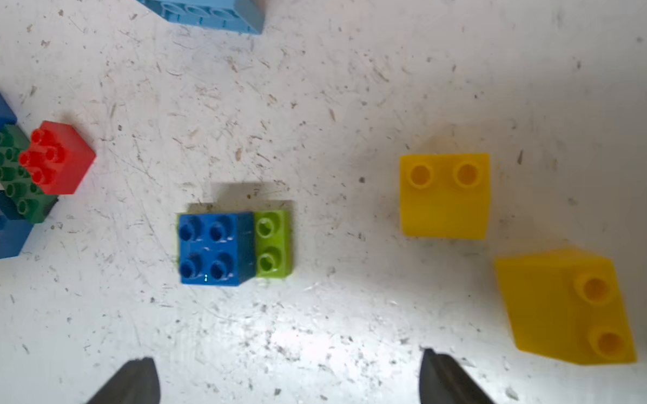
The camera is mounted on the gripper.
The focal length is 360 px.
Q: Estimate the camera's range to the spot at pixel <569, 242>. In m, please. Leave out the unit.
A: 0.166
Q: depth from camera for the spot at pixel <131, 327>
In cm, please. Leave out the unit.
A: 21.6
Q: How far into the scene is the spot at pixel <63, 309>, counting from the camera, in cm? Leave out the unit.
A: 22.9
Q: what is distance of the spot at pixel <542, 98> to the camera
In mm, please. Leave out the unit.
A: 167
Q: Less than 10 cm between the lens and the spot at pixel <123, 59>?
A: No.
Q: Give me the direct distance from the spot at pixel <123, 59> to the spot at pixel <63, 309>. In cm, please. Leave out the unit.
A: 16.1
